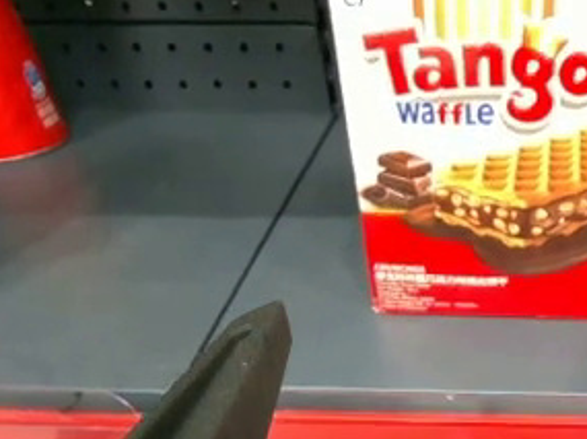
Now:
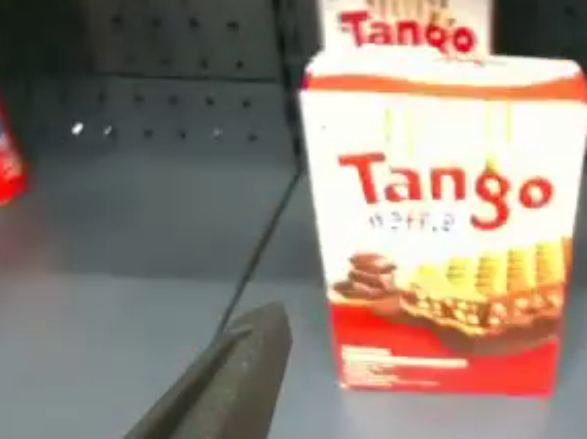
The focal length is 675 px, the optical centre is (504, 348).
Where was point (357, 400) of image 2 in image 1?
[392, 325]
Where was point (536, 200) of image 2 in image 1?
[580, 84]
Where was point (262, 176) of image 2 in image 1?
[296, 121]
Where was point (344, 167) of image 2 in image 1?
[371, 52]
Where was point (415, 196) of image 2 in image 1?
[448, 83]
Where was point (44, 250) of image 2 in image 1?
[78, 191]
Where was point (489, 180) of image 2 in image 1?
[528, 60]
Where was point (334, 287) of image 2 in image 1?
[364, 194]
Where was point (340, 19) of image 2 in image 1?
out of view
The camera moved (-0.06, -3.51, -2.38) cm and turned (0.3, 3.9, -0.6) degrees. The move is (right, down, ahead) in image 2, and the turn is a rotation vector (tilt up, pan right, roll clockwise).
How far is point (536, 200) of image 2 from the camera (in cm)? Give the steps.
Same point in image 1: (580, 84)
Lens distortion: small
Corrected for the turn = (580, 84) rotated by (-0.3, -3.9, 0.6) degrees = (536, 90)
Parallax in y = 90 - 200 = -110 px
Pixels from centre = 90 - 348 = -258 px
Depth = (focal length · move down - pixels from centre · move ahead) / parallax = (675 · (-3.51) - (-258) · (-2.38)) / (-110) = (-2369.25 - 614.04) / (-110) = -2983.29 / (-110) = 27.1 cm
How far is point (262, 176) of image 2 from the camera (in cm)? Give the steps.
Same point in image 1: (296, 121)
Lens distortion: small
Corrected for the turn = (296, 121) rotated by (-0.3, -3.9, 0.6) degrees = (247, 117)
Parallax in y = 117 - 176 = -59 px
Pixels from centre = 117 - 348 = -231 px
Depth = (focal length · move down - pixels from centre · move ahead) / parallax = (675 · (-3.51) - (-231) · (-2.38)) / (-59) = (-2369.25 - 549.78) / (-59) = -2919.03 / (-59) = 49.5 cm
